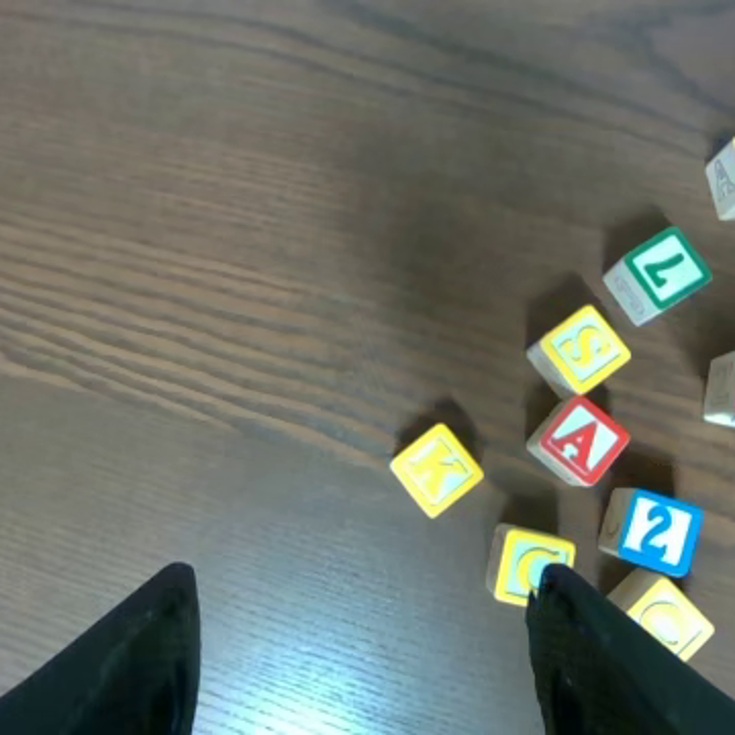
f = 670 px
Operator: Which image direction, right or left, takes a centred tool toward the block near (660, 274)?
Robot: Right.
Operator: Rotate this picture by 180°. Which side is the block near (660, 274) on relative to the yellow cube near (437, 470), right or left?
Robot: Left.
